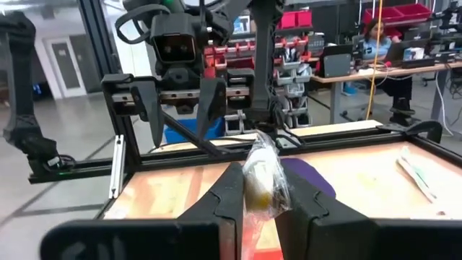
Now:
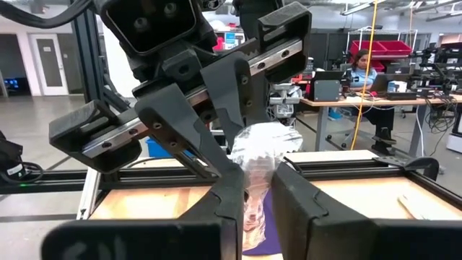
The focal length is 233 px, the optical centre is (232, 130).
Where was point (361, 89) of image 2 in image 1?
[373, 60]
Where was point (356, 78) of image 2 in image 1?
[369, 49]
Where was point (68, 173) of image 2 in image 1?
[97, 162]
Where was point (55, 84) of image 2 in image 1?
[73, 85]
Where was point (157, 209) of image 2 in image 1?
[175, 186]
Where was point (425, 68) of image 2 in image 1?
[447, 30]
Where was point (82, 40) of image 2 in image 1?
[96, 41]
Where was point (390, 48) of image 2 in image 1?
[407, 13]
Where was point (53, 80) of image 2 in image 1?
[71, 82]
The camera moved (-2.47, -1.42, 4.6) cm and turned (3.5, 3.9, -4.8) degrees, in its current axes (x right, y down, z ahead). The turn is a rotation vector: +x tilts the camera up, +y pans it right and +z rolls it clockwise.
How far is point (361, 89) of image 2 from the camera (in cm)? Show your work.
Match in image 1: (373, 60)
Lens distortion: small
Without the rotation = (373, 60) rotated by (-3.5, -3.9, 4.8) degrees = (355, 88)
Shift in x = 355 - 361 = -6 px, too small to triangulate
Depth by eye ≈ 252.1 cm
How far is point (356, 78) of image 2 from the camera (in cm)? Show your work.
Match in image 1: (369, 49)
Lens distortion: small
Without the rotation = (369, 49) rotated by (-3.5, -3.9, 4.8) degrees = (352, 78)
Shift in x = 352 - 356 = -4 px, too small to triangulate
Depth by eye ≈ 261.6 cm
